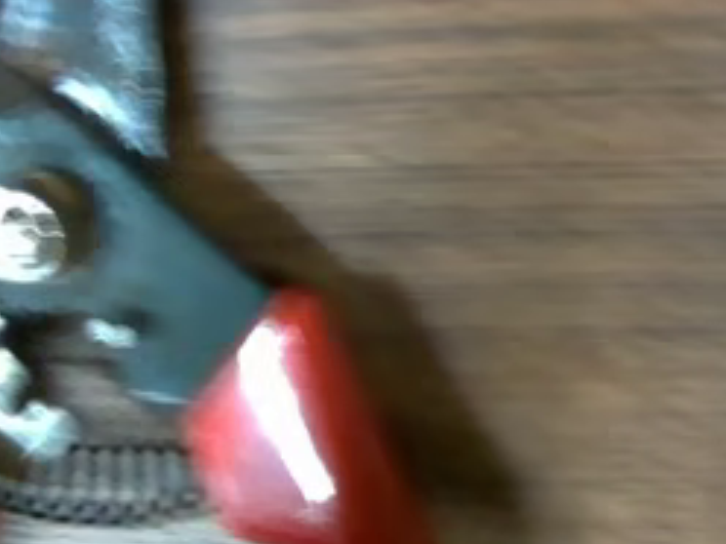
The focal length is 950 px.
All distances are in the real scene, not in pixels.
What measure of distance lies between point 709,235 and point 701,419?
0.82 inches

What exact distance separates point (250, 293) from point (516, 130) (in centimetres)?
3.3

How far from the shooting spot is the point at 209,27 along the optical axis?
105mm

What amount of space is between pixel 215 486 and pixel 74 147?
0.129 feet

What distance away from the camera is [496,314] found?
4.14 inches

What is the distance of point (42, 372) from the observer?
0.375 feet

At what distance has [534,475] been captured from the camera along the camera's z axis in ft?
0.357

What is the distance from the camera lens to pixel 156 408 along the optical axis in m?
0.109

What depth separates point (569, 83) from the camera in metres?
0.097

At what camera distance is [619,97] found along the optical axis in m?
0.097

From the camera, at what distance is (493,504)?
0.111 m

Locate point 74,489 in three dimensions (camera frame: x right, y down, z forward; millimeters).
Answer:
(-35, 27, 118)

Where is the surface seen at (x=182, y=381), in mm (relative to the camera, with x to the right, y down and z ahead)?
(-19, 12, 105)

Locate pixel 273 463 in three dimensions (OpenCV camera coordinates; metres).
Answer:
(-0.009, 0.020, 0.099)

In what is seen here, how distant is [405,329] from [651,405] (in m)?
0.029

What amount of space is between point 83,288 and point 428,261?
0.038 metres

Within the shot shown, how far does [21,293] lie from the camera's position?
10.9cm
